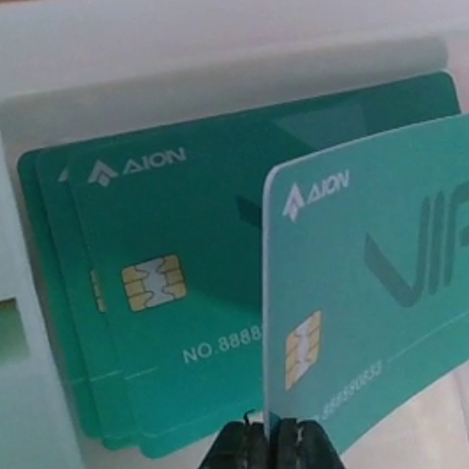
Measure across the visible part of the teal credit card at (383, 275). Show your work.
Actual span ≈ 5.4 cm
Endpoints: (383, 134), (383, 416)
Span in the image = 416 - 134 = 282 px
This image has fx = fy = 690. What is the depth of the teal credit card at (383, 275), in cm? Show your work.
Depth = focal length * actual span / span in the image = 690 * 5.4 / 282 = 13.2 cm
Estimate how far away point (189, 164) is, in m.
0.131
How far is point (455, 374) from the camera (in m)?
0.184
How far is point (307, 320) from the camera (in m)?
0.105
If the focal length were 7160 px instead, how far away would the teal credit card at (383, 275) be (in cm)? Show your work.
Depth = focal length * actual span / span in the image = 7160 * 5.4 / 282 = 137.1 cm
